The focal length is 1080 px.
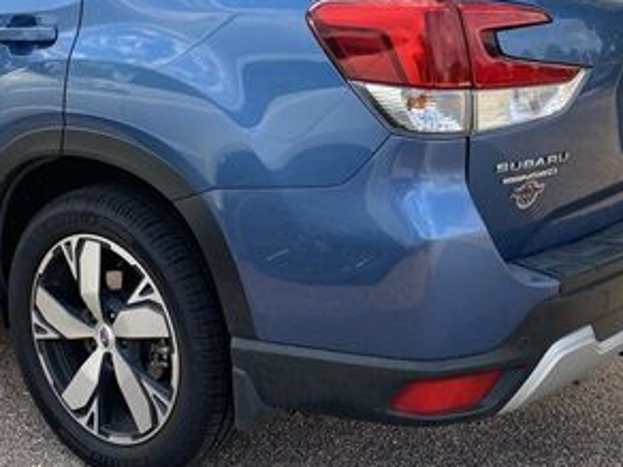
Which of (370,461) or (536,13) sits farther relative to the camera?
(370,461)

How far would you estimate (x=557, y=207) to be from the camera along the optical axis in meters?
2.48

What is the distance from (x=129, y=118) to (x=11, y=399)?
1250mm

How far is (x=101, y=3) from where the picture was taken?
257cm

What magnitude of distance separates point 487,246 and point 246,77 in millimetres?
616

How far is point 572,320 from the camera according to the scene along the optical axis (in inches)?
95.8

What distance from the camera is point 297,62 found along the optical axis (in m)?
2.28

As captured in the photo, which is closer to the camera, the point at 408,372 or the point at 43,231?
the point at 408,372

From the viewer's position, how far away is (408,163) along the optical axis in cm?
224

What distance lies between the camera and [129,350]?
2793mm

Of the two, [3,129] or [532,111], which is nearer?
[532,111]

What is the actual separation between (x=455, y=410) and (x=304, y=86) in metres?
0.76

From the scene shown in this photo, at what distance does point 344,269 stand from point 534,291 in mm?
394

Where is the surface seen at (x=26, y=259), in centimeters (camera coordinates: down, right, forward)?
(7, -77, 287)

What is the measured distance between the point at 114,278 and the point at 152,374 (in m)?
0.27

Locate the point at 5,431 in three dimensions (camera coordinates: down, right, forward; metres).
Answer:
(0.58, -0.89, 3.14)

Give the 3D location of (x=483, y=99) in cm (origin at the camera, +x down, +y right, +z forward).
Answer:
(-28, 35, 225)

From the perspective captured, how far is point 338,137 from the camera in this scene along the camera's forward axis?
2.26 metres

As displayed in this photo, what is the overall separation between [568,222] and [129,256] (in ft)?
3.38

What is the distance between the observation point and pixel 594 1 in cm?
249

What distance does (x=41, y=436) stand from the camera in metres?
3.13
